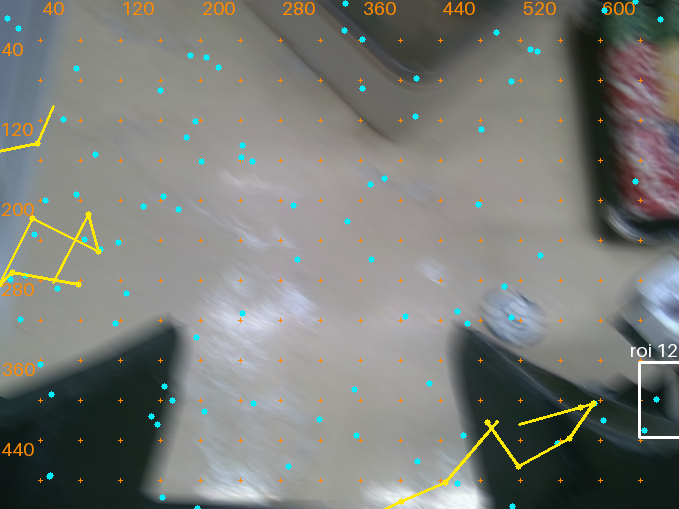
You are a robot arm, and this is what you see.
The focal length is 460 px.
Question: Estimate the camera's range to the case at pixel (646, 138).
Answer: 33.8 centimeters.

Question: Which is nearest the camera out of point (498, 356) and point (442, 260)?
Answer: Point (498, 356).

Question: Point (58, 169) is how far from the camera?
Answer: 38.2 centimeters.

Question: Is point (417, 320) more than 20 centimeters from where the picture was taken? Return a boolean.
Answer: True

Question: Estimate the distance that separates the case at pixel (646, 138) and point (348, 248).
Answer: 24.1 centimeters.

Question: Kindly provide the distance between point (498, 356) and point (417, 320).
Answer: 25.0 centimeters.

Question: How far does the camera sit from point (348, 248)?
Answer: 36.8 centimeters.

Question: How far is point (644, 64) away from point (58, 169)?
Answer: 47.9 centimeters.

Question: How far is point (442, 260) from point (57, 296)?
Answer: 30.8 centimeters.

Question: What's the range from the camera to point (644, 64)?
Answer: 34.9 centimeters.

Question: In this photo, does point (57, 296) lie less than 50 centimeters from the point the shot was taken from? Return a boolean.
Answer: True

